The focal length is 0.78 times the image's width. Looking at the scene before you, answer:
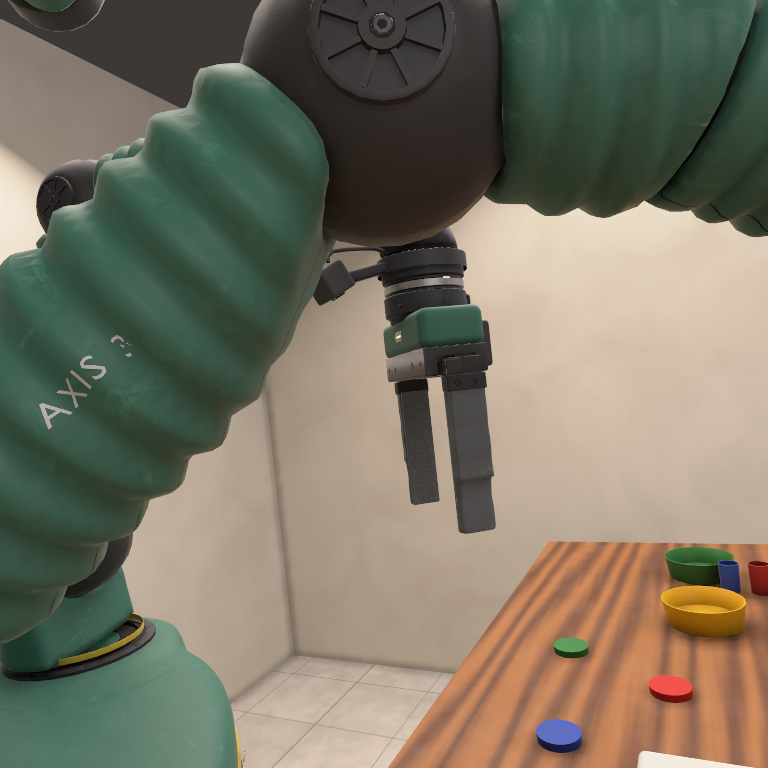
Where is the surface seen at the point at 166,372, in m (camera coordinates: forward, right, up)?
(0.171, -0.061, 0.003)

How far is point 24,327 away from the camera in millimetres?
162

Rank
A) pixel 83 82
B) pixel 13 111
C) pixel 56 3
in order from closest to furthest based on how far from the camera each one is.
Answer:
pixel 56 3, pixel 13 111, pixel 83 82

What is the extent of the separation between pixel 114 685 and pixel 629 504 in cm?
185.3

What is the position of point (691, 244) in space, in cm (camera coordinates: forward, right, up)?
(190.8, 97.2, 44.1)

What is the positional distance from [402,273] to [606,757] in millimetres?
493

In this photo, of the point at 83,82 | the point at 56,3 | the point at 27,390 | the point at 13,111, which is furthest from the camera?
the point at 83,82

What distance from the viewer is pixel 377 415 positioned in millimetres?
2424

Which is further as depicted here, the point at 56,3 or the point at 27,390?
the point at 56,3

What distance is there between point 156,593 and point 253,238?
2.13 m

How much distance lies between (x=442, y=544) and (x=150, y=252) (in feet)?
7.46

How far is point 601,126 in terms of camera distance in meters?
0.18

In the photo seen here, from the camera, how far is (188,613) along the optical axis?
2140 mm

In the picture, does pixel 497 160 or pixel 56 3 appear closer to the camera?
pixel 497 160

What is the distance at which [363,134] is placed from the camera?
167mm

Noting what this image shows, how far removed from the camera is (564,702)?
673 mm

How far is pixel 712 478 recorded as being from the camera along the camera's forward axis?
6.261 feet

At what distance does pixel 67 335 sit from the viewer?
0.16 metres

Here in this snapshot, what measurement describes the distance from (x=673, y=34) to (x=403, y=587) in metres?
2.41

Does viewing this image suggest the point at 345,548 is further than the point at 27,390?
Yes

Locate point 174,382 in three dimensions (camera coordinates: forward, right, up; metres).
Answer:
(0.173, -0.060, 0.000)

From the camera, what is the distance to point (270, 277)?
0.569ft

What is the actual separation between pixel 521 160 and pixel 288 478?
2532 mm
